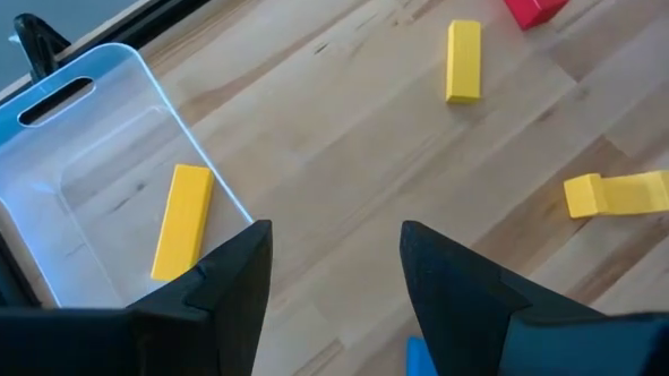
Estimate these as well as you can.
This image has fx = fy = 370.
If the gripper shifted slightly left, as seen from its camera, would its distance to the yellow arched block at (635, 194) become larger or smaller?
larger

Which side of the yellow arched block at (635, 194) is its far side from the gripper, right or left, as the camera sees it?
right

